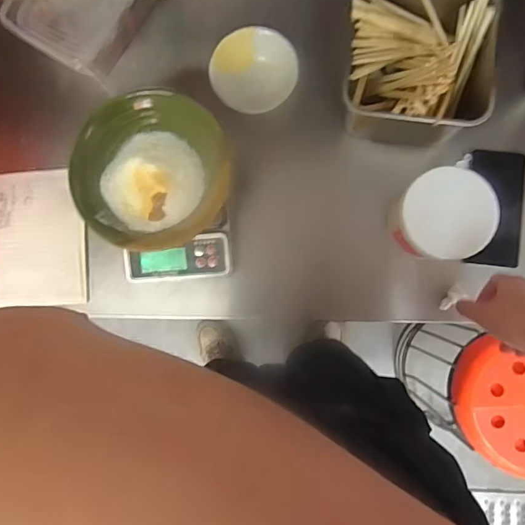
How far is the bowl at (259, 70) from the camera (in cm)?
66.4
